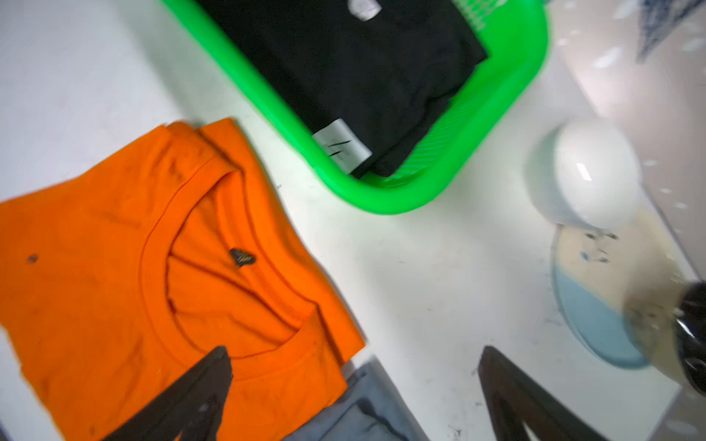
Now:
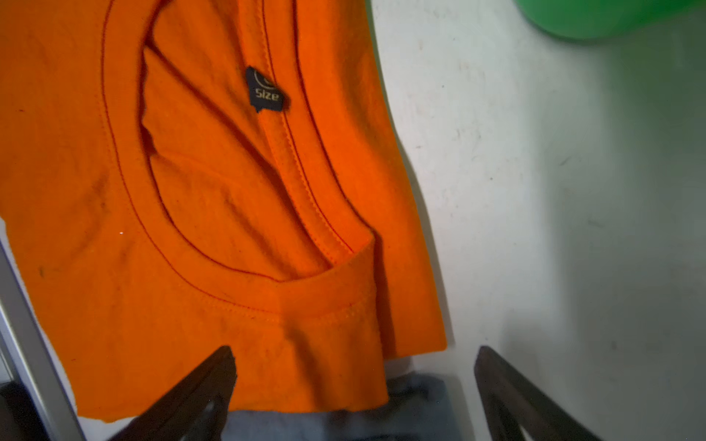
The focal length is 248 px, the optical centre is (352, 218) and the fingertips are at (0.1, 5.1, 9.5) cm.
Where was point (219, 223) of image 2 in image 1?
[230, 334]
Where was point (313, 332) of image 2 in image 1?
[299, 368]
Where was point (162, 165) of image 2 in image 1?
[184, 316]
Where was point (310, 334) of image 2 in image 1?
[298, 370]
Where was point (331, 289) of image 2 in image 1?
[302, 339]
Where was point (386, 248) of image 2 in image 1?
[322, 308]
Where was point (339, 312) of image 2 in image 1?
[310, 349]
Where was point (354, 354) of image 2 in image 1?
[323, 370]
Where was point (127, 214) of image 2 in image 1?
[162, 356]
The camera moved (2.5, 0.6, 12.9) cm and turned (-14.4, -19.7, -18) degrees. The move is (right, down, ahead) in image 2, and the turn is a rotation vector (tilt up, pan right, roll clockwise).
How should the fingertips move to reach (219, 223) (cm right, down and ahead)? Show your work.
Match in image 1: (230, 334)
Lens distortion: small
Corrected for the turn = (230, 334) rotated by (14.4, 19.7, 18) degrees = (312, 234)
Parallax in x = 312 − 219 = 93 px
Pixels from centre = 312 − 352 = -40 px
Depth = (focal length × move right − pixels from centre × move ahead) / parallax = (248 × 2.5 − (-40) × 12.9) / 93 = (620 − (-516)) / 93 = 1136 / 93 = 12.2 cm
Right of the camera = (x − centre x) × depth / focal length = (219 − 352) × 12.2 / 248 = -6.5 cm
Down from the camera = (y − centre y) × depth / focal length = (223 − 218) × 12.2 / 248 = 0.2 cm
Offset = (right, down, depth) − fingertips = (-6.5, 0.2, 12.2) − (0.1, 5.1, 9.5) = (-6.6, -4.9, 2.7) cm
Would closing now pinch that exact spot? no
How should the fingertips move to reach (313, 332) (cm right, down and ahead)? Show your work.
Match in image 1: (299, 368)
Lens distortion: small, but non-square pixels can throw off triangulation
Depth ≈ 12.2 cm
Right of the camera ≈ -1.9 cm
Down from the camera ≈ 5.2 cm
Offset = (right, down, depth) − fingertips = (-1.9, 5.2, 12.2) − (0.1, 5.1, 9.5) = (-2.0, 0.1, 2.7) cm
Would closing now pinch that exact spot? no
